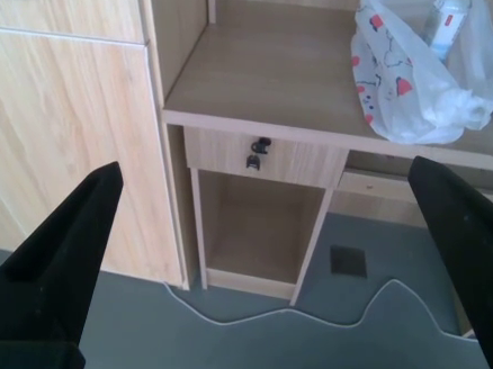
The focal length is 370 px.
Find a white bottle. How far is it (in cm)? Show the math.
Location: (453, 2)
Opposite edges: (432, 7), (463, 21)
Size in pixels = sqrt((463 - 432)^2 + (21 - 7)^2) = 34 px
True size ≈ 4.7 cm
Depth = focal length * true size / size in pixels = 370 * 4.7 / 34 = 51.1 cm
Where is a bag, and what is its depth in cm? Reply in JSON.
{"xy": [426, 100], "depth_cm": 45.4}
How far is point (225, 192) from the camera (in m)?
1.05
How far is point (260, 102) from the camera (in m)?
0.59
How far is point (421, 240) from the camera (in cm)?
114.9
